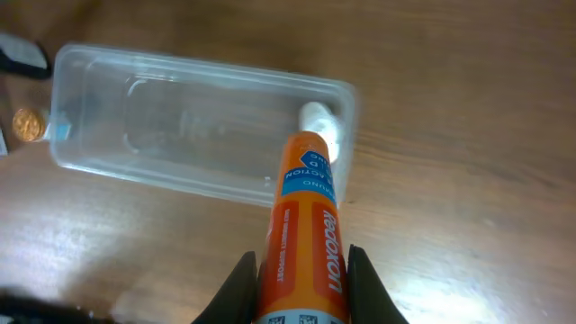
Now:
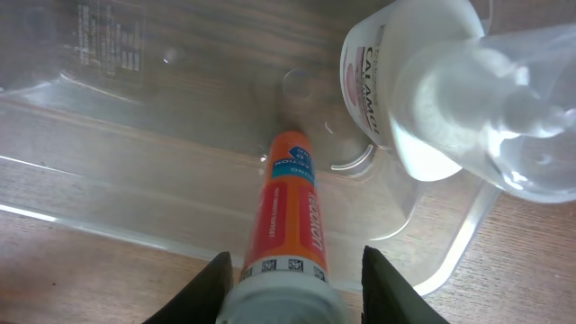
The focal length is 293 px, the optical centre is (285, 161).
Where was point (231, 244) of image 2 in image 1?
[248, 236]
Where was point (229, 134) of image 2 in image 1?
[249, 171]
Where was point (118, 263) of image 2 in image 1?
[180, 251]
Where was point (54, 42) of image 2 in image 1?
[167, 128]
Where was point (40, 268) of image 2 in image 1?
[132, 257]
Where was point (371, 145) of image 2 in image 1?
hidden
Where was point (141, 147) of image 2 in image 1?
[202, 179]
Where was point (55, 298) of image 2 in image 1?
[137, 278]
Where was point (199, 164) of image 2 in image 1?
[232, 188]
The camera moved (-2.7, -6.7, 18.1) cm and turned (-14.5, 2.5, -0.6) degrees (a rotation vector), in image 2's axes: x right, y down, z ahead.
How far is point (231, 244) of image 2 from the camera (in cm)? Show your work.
Same point in image 1: (248, 236)
Lens distortion: small
Corrected for the turn = (248, 236) rotated by (14.5, -2.5, 0.6) degrees = (236, 160)
Parallax in y = 160 - 244 = -84 px
Pixels from centre = 160 - 161 = -1 px
Depth = (focal length × move down - pixels from centre × move ahead) / parallax = (293 × (-6.7) - (-1) × 18.1) / (-84) = (-1963.1 - (-18.1)) / (-84) = -1945 / (-84) = 23.2 cm
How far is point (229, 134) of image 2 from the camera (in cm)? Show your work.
Same point in image 1: (249, 171)
Lens distortion: small
Corrected for the turn = (249, 171) rotated by (14.5, -2.5, 0.6) degrees = (235, 95)
Parallax in y = 95 - 134 = -39 px
Pixels from centre = 95 - 161 = -66 px
Depth = (focal length × move down - pixels from centre × move ahead) / parallax = (293 × (-6.7) - (-66) × 18.1) / (-39) = (-1963.1 - (-1194.6)) / (-39) = -768.5 / (-39) = 19.7 cm
